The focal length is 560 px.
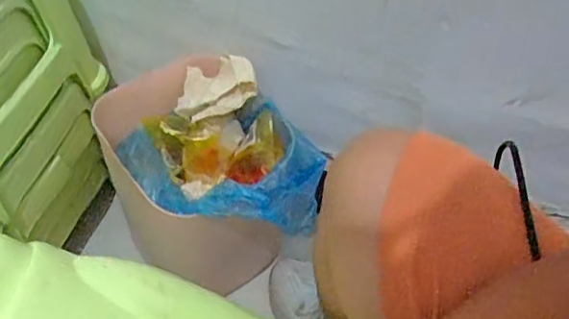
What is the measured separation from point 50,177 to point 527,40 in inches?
22.92

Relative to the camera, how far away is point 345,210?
0.41m

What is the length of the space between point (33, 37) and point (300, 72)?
32.9 cm

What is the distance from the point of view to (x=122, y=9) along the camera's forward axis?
2.490 ft

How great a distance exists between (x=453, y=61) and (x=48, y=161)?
1.659 ft

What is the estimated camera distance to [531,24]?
1.871ft

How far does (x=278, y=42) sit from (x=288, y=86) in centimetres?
9.3

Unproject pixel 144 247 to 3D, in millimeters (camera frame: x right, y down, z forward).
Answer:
(-195, 123, 785)

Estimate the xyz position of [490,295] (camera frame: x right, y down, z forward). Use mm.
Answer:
(130, 85, 354)

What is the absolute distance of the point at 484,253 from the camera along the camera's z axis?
0.36 meters

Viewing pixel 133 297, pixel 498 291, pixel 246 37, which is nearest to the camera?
pixel 498 291

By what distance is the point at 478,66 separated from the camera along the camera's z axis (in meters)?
0.66

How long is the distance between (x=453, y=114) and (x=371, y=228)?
411 mm

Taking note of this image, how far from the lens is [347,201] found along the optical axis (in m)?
0.41

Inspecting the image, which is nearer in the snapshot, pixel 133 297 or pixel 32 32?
pixel 133 297

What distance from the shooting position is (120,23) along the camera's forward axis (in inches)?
30.85

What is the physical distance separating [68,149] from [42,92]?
0.293ft

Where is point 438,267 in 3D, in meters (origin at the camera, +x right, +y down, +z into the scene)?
(0.100, 0.070, 0.367)

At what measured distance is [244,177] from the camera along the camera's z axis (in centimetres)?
71.3

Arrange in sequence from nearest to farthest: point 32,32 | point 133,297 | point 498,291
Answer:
point 498,291 → point 133,297 → point 32,32

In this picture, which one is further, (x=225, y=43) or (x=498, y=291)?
(x=225, y=43)

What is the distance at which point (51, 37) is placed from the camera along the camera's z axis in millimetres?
675

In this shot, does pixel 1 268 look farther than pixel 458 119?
No
